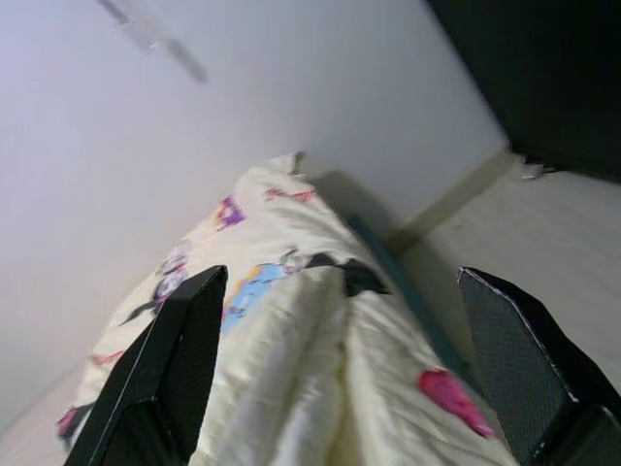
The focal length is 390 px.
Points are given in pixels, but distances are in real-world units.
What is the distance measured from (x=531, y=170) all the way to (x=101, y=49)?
41.77 inches

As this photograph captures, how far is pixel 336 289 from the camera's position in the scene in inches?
18.41

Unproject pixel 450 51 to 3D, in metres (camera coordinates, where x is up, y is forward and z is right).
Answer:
(0.415, 0.913, 0.325)

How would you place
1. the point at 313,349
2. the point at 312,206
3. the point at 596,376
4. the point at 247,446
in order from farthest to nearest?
the point at 312,206 > the point at 313,349 > the point at 247,446 > the point at 596,376

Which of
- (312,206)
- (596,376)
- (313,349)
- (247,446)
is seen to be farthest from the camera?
(312,206)

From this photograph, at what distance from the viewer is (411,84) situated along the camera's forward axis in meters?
0.93

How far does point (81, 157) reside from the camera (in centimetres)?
93.0

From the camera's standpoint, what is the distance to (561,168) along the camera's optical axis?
3.051 ft

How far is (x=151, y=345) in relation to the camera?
0.248 ft

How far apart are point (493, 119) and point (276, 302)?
2.725 ft

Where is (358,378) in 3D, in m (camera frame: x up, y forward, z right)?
(-0.131, 0.361, 0.044)

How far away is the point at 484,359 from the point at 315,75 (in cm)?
90.0

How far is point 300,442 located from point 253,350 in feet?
0.28

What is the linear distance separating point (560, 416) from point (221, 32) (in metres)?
0.95

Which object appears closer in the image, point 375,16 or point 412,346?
point 412,346

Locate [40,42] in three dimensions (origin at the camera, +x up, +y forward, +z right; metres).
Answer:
(0.403, 0.847, -0.569)

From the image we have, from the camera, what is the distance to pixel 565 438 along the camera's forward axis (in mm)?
70

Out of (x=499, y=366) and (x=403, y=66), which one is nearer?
(x=499, y=366)

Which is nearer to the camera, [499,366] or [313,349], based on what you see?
[499,366]

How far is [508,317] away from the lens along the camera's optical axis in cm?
8.7

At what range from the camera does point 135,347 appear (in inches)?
2.98

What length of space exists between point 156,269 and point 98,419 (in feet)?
3.48

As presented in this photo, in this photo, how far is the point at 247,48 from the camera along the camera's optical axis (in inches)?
34.65
